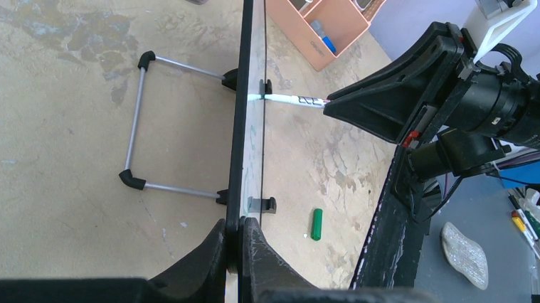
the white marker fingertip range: 21.5 cm
